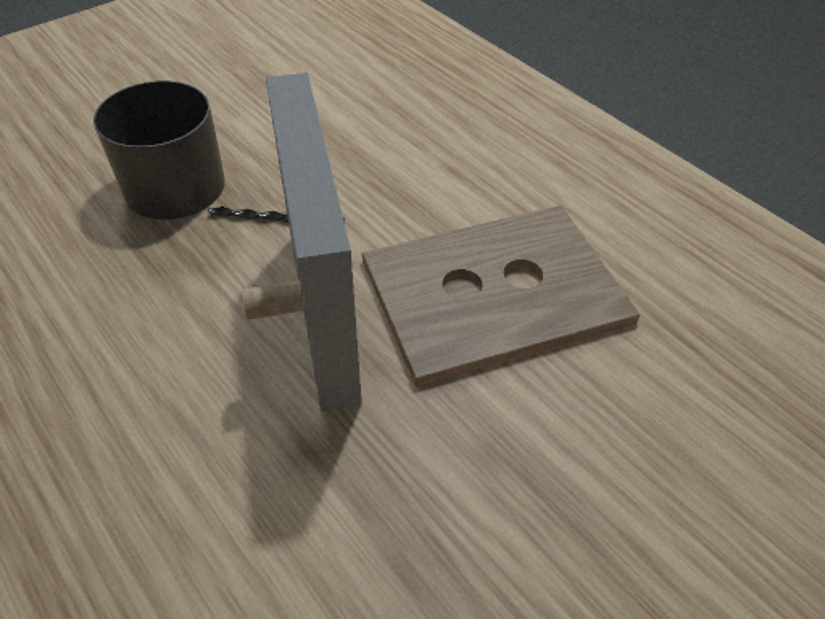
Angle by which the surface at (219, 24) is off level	0°
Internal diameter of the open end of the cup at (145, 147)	6.6 cm
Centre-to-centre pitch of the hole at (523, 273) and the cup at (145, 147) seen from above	24.0 cm
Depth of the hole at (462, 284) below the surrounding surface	0.7 cm
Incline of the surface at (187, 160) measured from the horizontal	89°
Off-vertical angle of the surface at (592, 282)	90°
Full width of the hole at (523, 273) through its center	2.3 cm
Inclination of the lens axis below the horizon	50°
